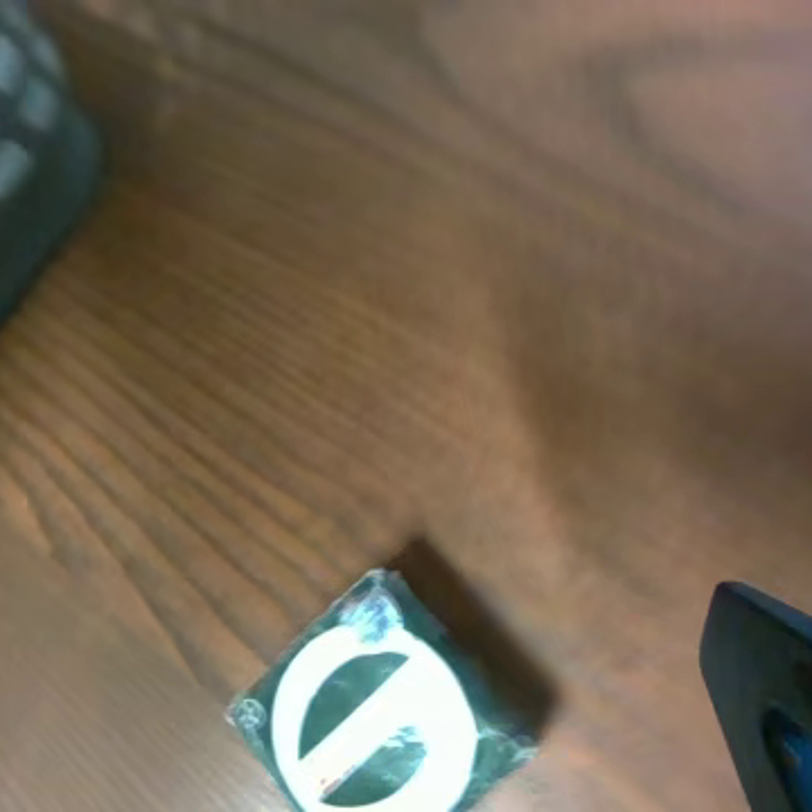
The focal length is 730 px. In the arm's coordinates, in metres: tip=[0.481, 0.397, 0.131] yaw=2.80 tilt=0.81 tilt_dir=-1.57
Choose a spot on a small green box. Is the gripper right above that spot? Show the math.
Small green box: at (373, 720)
Going straight down, the gripper lands at: (454, 659)
Offset right in the image ≈ -0.023 m
Offset up in the image ≈ -0.017 m
Image right, in the arm's axes = (cos(yaw), sin(yaw)) = (cos(2.80), sin(2.80)) = (-0.942, 0.335)
Image up, in the arm's axes = (-sin(yaw), cos(yaw)) = (-0.335, -0.942)
Move = offset right * image right + offset up * image up = -0.023 * (-0.942, 0.335) + (-0.017) * (-0.335, -0.942) = (0.027, 0.008) m
Goal = tip + move = (0.481, 0.397) + (0.027, 0.008) = (0.508, 0.405) m
Distance to move = sqrt(0.027^2 + 0.008^2) = 0.028 m
Lined up (within 0.02 m)? 0.028 >= 0.02, so no
